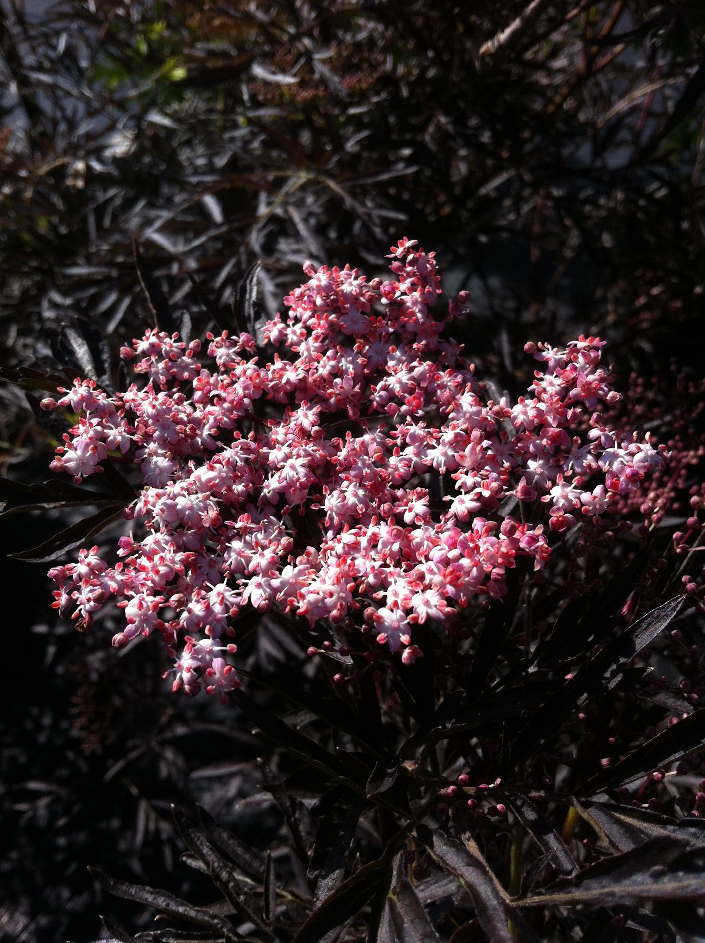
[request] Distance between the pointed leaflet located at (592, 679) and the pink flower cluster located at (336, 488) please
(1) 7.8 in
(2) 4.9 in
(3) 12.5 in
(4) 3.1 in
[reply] 4
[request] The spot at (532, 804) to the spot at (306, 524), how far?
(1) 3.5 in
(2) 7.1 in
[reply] 1
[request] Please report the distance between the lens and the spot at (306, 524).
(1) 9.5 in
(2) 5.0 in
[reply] 1
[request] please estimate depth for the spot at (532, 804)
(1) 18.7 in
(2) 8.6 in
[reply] 2
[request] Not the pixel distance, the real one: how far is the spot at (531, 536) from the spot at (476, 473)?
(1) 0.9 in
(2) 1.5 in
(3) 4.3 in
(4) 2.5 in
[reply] 1
